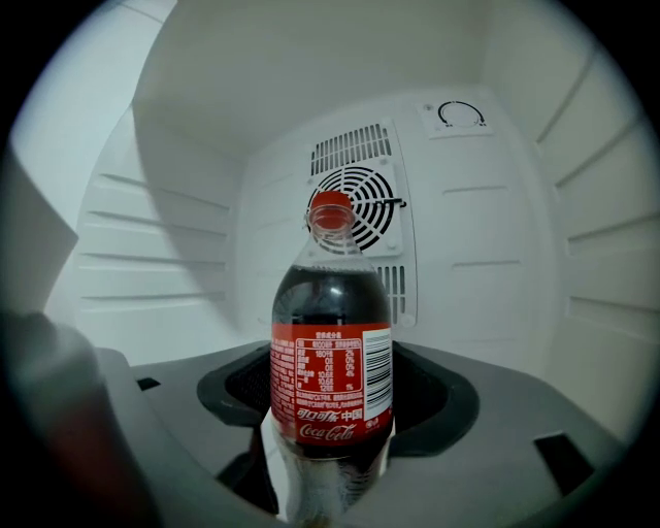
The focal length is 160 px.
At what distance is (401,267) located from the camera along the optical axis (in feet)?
0.382

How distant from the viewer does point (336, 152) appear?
0.482 ft

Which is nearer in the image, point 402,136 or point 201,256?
point 402,136

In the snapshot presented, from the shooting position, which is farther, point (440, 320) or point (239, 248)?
point (239, 248)

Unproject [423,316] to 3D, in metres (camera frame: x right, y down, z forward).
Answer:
(0.072, 0.041, 0.108)

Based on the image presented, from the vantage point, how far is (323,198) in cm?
9.5

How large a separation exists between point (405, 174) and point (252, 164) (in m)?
0.222

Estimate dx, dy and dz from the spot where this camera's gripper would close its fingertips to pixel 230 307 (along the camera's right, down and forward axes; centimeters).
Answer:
(-13.5, 0.9, 8.6)

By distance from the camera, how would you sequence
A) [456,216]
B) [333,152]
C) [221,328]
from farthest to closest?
[221,328] > [333,152] > [456,216]

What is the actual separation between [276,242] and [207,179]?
0.449 ft

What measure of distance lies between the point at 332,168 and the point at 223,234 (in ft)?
0.548

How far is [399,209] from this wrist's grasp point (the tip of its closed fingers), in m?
0.115

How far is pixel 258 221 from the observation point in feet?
0.625

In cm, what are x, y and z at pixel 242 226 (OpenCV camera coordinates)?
(-12.7, -5.4, 20.3)

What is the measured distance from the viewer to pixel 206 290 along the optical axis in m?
0.167

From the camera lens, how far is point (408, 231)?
0.114 meters

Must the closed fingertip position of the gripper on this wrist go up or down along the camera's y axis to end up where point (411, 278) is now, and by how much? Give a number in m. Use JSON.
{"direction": "up", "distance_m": 0.041}

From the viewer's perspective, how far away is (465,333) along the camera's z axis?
92 mm

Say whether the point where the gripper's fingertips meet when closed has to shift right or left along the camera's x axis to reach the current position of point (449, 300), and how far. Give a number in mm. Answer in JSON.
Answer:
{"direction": "right", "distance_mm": 96}

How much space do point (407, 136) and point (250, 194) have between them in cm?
21.0

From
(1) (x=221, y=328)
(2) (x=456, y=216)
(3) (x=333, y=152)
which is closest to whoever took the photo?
(2) (x=456, y=216)

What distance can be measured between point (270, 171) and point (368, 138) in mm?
133

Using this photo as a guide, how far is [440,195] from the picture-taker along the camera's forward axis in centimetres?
10.3

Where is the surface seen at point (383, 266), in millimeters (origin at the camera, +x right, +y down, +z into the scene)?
(42, 2, 122)

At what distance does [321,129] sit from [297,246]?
0.491 feet

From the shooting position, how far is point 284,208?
6.83 inches
